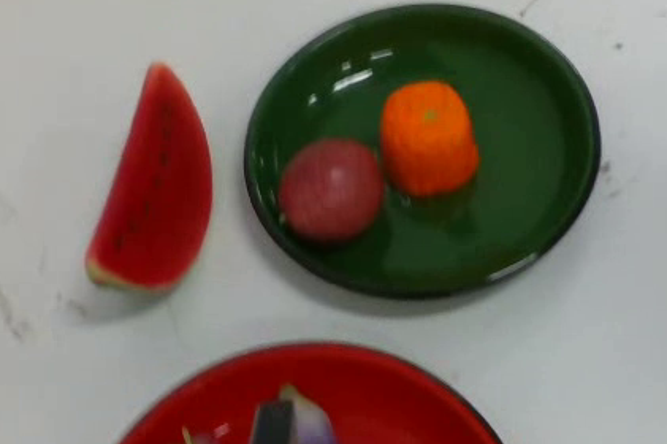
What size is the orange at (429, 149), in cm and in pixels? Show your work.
Real size ≈ 6.9 cm
Opposite edges: (413, 85), (440, 192)
Size in the image = √((440 − 413)² + (192 − 85)²) = 110 px
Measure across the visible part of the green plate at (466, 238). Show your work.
Real size ≈ 22.1 cm
Opposite edges: (246, 151), (599, 151)
Size in the image = 599 − 246 = 353 px
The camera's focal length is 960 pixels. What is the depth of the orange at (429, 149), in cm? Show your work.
Depth = focal length × real size / size in the image = 960 × 6.9 / 110 = 60.2 cm
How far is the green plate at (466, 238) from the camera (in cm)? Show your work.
Depth = focal length × real size / size in the image = 960 × 22.1 / 353 = 60.1 cm
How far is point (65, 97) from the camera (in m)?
0.70
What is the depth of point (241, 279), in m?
0.61
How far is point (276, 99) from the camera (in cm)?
63.8
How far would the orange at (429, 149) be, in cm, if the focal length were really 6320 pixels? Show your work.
Depth = focal length × real size / size in the image = 6320 × 6.9 / 110 = 396.4 cm
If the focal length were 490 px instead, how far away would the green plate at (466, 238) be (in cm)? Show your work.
Depth = focal length × real size / size in the image = 490 × 22.1 / 353 = 30.7 cm
